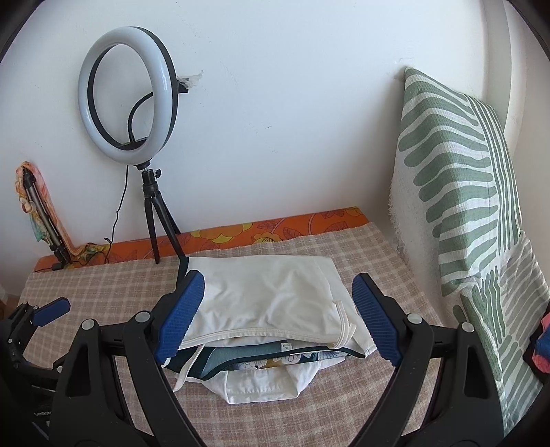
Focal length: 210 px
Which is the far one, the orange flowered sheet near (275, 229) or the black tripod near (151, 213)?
The orange flowered sheet
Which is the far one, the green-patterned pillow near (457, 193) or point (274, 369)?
The green-patterned pillow near (457, 193)
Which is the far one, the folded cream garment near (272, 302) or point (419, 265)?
Point (419, 265)
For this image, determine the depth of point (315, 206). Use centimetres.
55 centimetres
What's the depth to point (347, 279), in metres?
0.39 metres
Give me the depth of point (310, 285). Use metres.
0.31 metres
